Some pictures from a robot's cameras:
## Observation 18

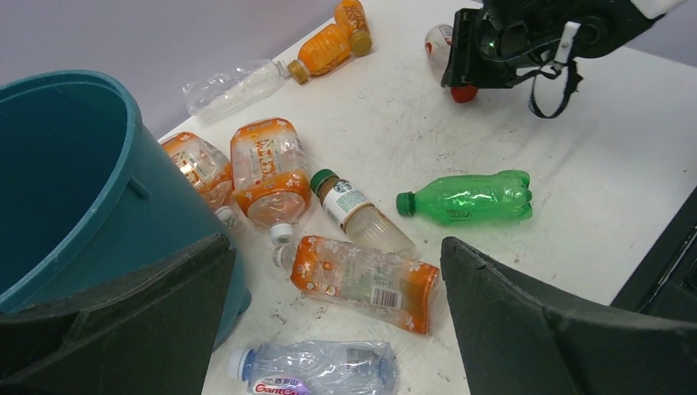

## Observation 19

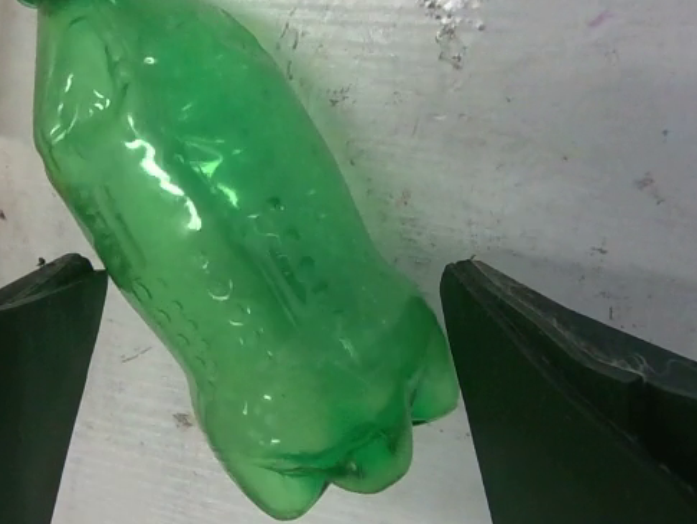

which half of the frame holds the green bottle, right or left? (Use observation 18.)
right
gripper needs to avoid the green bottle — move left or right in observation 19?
right
